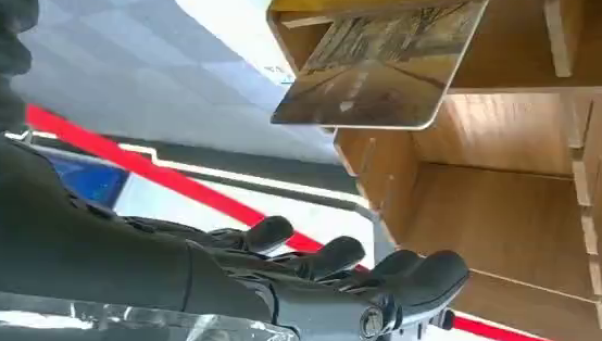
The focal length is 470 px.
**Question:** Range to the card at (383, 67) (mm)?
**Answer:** 122

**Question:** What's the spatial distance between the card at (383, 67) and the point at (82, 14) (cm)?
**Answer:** 274.4

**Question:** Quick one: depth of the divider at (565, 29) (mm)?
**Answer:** 111

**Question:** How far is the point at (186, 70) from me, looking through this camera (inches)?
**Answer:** 106.1

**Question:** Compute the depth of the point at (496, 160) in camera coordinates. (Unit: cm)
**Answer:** 21.9

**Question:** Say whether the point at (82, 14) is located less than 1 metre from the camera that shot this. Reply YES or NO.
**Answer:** NO.

